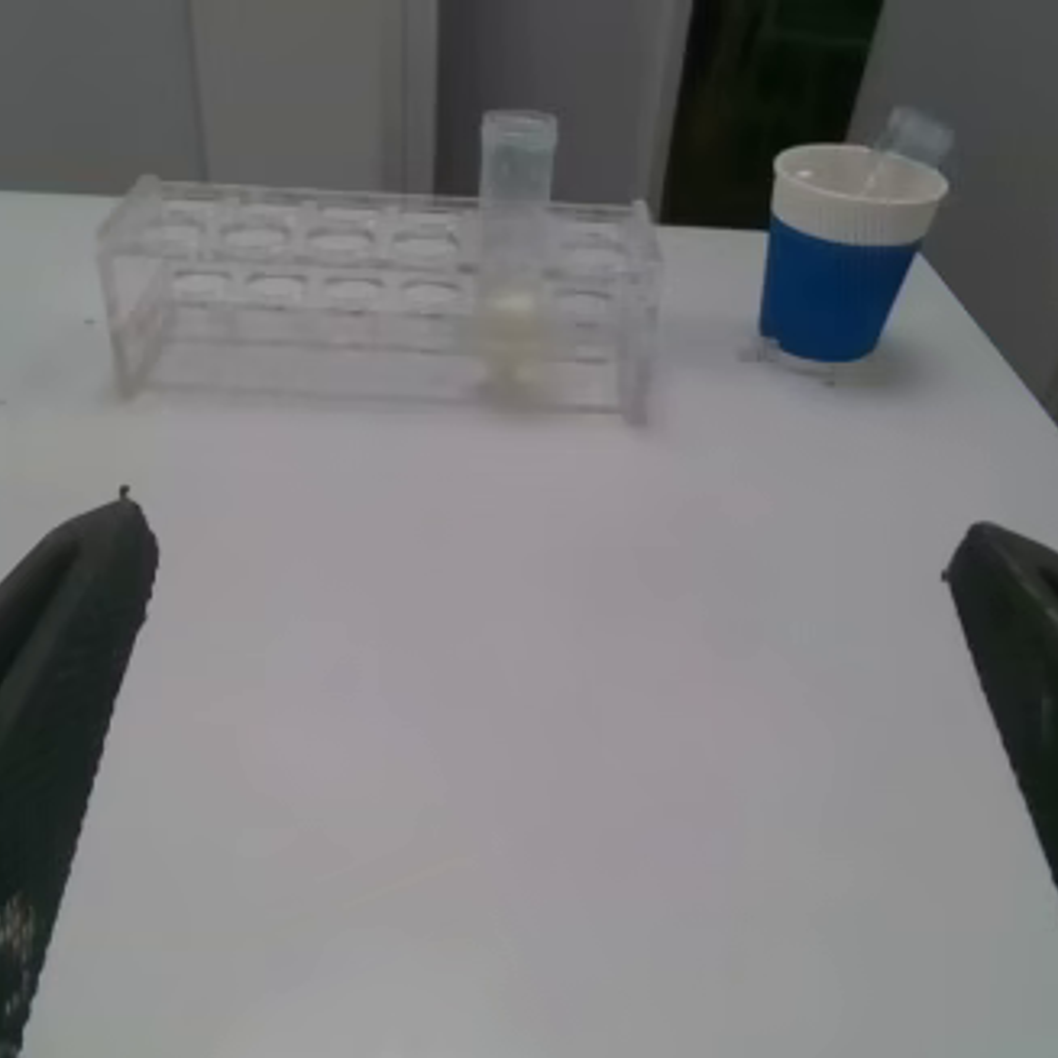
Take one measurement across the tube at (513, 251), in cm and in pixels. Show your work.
Real size ≈ 12.3 cm
Edge pixels: (511, 406), (516, 111)
Size in the image = sqrt((516 - 511)^2 + (406 - 111)^2) = 295 px
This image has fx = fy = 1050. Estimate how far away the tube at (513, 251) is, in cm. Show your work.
Distance = focal length * real size / size in the image = 1050 * 12.3 / 295 = 43.8 cm
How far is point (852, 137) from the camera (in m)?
1.444
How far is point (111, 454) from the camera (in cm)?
43.7
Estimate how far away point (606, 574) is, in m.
0.389
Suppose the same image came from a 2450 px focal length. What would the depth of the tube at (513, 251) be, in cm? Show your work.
Distance = focal length * real size / size in the image = 2450 * 12.3 / 295 = 102.2 cm
